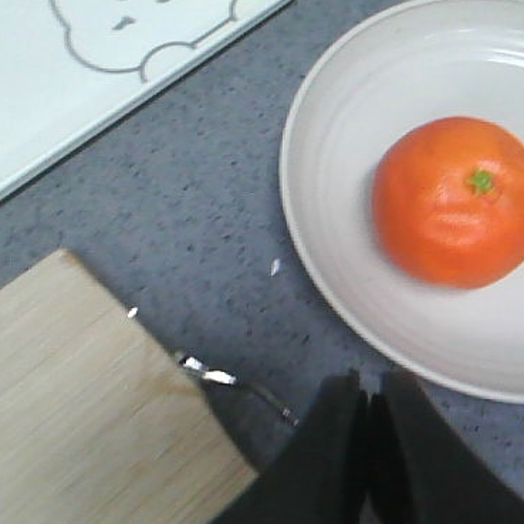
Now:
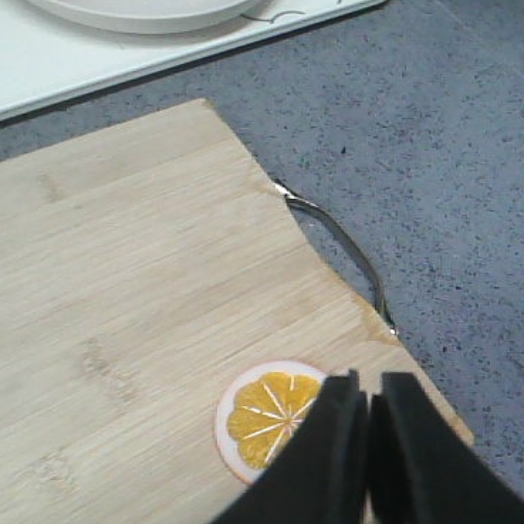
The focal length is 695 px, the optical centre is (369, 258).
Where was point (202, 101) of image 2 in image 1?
[60, 255]
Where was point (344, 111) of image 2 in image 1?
[267, 198]
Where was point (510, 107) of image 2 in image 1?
hidden
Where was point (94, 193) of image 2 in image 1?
out of view
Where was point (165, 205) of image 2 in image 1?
[35, 453]
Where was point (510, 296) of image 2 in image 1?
out of view
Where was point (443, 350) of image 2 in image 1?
out of view
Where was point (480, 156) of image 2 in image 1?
hidden
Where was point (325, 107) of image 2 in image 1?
[240, 197]
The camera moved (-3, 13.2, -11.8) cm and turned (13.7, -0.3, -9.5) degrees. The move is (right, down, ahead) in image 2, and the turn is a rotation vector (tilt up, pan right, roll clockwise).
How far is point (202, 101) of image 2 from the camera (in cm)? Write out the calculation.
In image 1: (60, 255)
Lens distortion: small
Corrected for the turn = (60, 255) rotated by (-13.7, 0.3, 9.5) degrees = (49, 371)
Parallax in y = 371 - 101 = 270 px
Pixels from centre = 371 - 258 = 113 px
Depth = (focal length * move down - pixels from centre * move ahead) / parallax = (695 * 13.2 - 113 * (-11.8)) / 270 = (9174 - (-1333.4)) / 270 = 10507.4 / 270 = 38.9 cm
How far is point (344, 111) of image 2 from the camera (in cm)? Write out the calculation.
In image 1: (267, 198)
Lens distortion: small
Corrected for the turn = (267, 198) rotated by (-13.7, 0.3, 9.5) degrees = (268, 348)
Parallax in y = 348 - 111 = 237 px
Pixels from centre = 348 - 258 = 90 px
Depth = (focal length * move down - pixels from centre * move ahead) / parallax = (695 * 13.2 - 90 * (-11.8)) / 237 = (9174 - (-1062)) / 237 = 10236 / 237 = 43.2 cm
